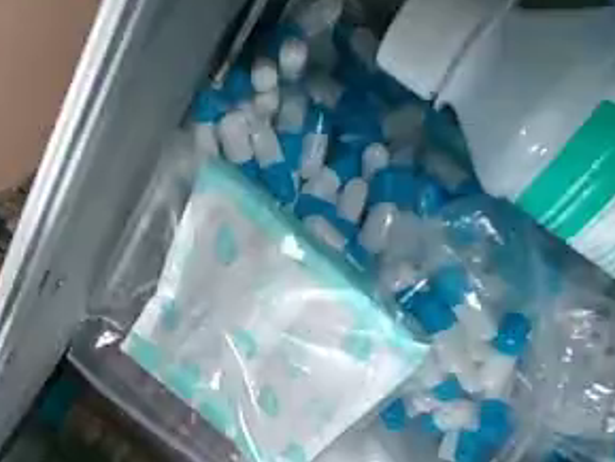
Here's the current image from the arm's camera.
* **farther item, the small teal packet at 269,320 vs the white disinfectant bottle at 601,139:** small teal packet
* **point 94,284 z-depth (cm):** 22.9
* **point 32,135 or point 184,386 in front:** point 184,386
* **camera range to point 471,358 (cm):** 20.2
